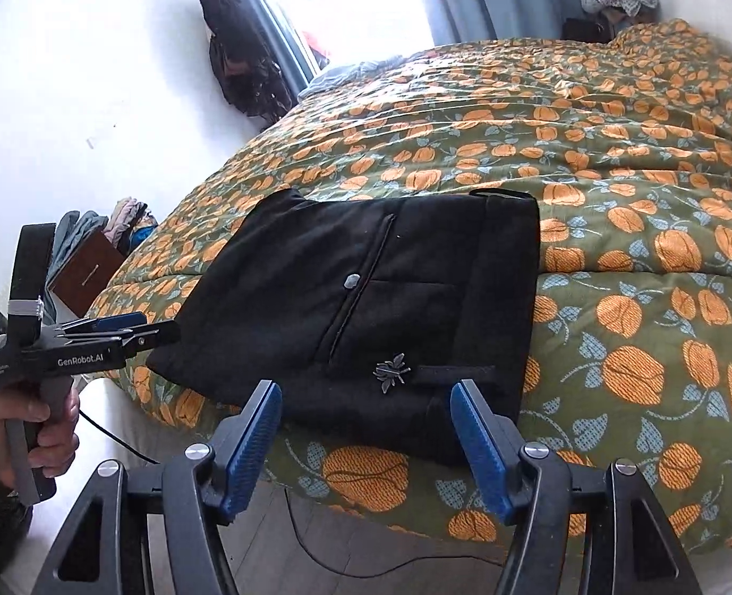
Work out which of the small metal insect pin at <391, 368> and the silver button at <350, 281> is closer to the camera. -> Of the small metal insect pin at <391, 368> and the silver button at <350, 281>, the one in front from the camera's view is the small metal insect pin.
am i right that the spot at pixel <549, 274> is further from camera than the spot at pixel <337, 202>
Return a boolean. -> false
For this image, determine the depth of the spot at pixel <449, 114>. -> The spot at pixel <449, 114> sits 514 mm from the camera.
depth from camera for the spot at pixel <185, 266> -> The z-distance from the camera to the spot at pixel <185, 266> is 454 mm.
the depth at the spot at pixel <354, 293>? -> Seen from the camera, the spot at pixel <354, 293> lies at a depth of 209 mm.
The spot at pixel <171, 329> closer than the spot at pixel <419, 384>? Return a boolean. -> false
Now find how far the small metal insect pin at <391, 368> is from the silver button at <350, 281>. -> Straight-line distance, the silver button at <350, 281> to the small metal insect pin at <391, 368>: 75 mm.
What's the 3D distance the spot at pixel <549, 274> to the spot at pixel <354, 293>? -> The estimated distance from the spot at pixel <354, 293> to the spot at pixel <549, 274> is 152 mm.
